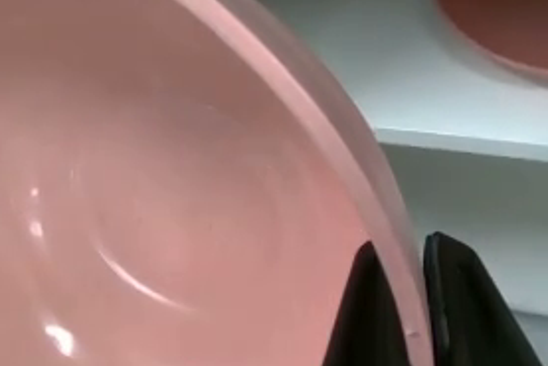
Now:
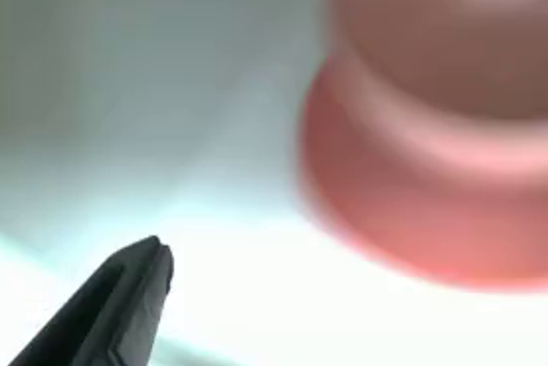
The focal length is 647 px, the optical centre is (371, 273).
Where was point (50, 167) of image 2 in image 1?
hidden
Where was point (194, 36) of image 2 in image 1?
out of view
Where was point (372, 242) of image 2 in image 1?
[498, 41]
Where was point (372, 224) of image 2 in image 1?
[497, 28]
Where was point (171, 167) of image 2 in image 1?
[325, 0]
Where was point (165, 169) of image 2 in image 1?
[321, 2]
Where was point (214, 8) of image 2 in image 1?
out of view
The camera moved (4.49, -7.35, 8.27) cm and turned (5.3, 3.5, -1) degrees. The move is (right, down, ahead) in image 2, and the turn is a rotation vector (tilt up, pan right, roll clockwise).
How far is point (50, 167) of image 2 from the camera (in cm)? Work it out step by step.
Same point in image 1: hidden, so can't triangulate
Depth ≈ 30.5 cm
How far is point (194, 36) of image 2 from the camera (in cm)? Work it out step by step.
Same point in image 1: out of view, so can't triangulate
Depth ≈ 31.6 cm
